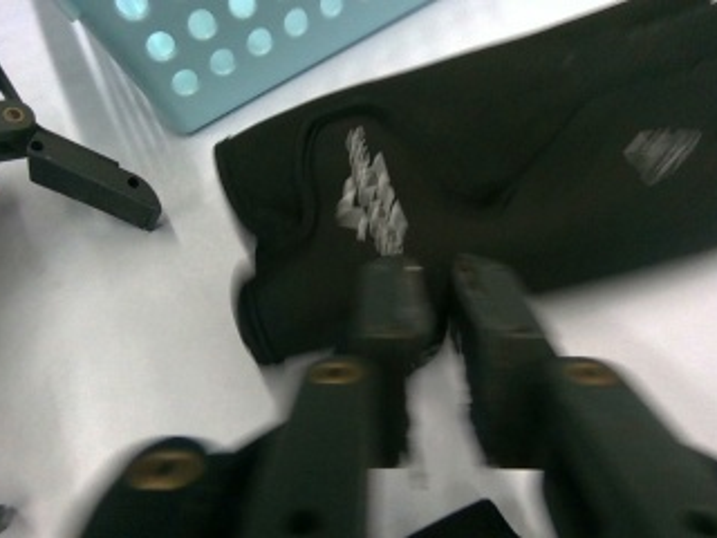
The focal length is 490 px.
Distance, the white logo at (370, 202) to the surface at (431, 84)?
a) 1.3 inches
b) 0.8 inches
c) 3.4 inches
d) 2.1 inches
d) 2.1 inches
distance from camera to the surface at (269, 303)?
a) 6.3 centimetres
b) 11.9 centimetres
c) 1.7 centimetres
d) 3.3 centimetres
b) 11.9 centimetres
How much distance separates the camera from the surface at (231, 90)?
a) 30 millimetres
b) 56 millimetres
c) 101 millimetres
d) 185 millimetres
d) 185 millimetres
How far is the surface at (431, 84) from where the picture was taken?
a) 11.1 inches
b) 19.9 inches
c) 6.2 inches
c) 6.2 inches
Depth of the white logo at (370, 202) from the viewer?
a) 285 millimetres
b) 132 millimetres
b) 132 millimetres
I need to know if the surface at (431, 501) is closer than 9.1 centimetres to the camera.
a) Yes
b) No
b) No
